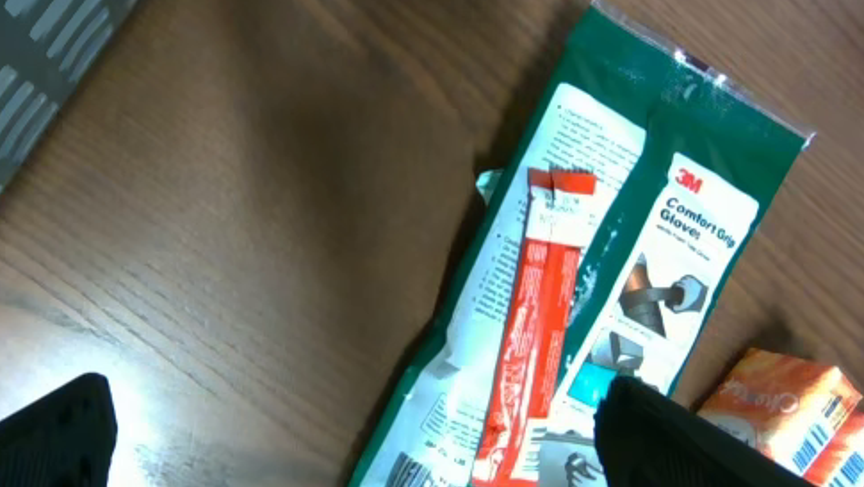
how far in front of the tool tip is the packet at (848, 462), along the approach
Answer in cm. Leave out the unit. 12.9
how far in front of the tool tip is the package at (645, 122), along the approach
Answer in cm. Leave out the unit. 19.4
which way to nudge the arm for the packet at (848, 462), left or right right
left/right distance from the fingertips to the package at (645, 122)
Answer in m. 0.141 right
